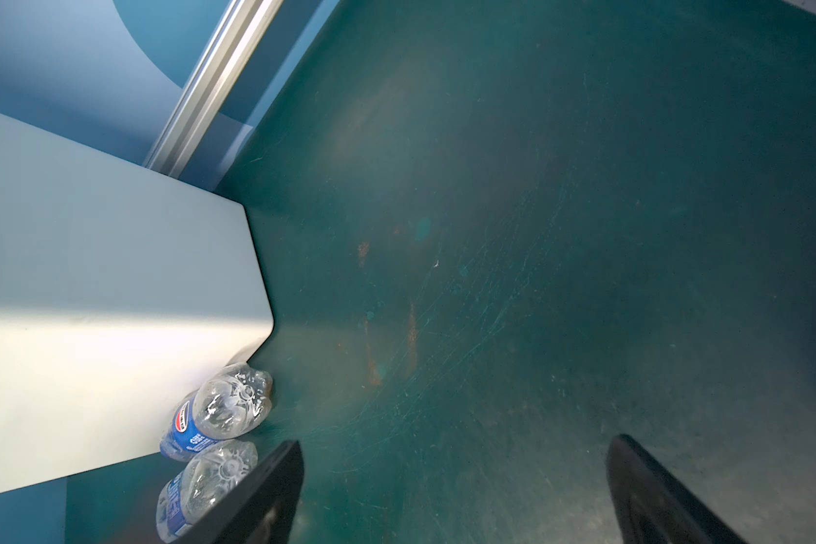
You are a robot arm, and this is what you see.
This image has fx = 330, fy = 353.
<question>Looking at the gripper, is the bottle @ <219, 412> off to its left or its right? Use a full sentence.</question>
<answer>From the hand's current position, the bottle @ <219, 412> is to the left.</answer>
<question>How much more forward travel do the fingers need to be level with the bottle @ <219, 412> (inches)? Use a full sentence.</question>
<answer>Depth-wise, along the approach, the bottle @ <219, 412> lies in front of the fingers by 5.9 inches.</answer>
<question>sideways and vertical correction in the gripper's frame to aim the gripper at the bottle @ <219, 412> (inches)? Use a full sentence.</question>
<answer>Aligning the claw with the bottle @ <219, 412> in gripper coordinates takes 7.9 inches left and 6.0 inches down.</answer>
